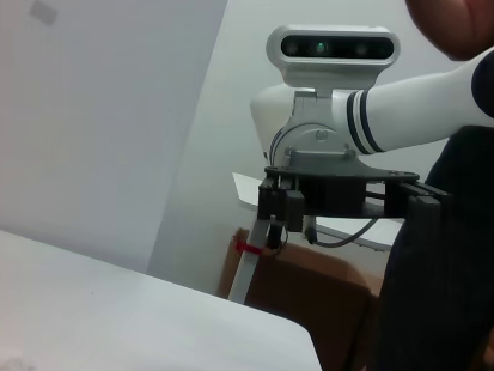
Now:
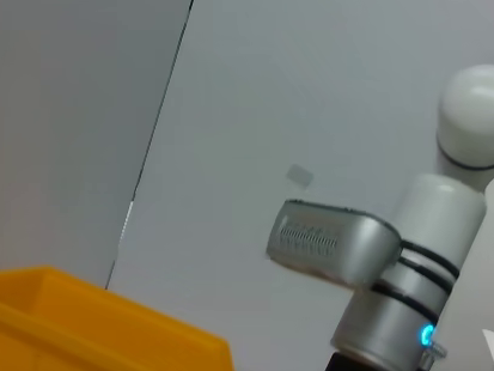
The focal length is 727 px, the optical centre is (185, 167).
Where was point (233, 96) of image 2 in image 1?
out of view
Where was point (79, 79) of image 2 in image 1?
out of view
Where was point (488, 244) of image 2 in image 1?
[240, 96]
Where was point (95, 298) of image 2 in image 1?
out of view
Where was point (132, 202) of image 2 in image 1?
out of view
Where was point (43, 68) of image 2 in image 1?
out of view
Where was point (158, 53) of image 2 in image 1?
out of view
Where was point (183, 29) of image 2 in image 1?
out of view
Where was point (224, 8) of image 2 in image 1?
out of view
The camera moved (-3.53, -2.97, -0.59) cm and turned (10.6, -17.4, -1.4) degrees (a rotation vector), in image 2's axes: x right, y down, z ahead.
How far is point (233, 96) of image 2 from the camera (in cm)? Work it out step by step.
Match in image 1: out of view, so can't triangulate
Depth ≈ 88.9 cm
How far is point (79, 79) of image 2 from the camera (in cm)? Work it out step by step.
Match in image 1: out of view, so can't triangulate
Depth ≈ 72.0 cm
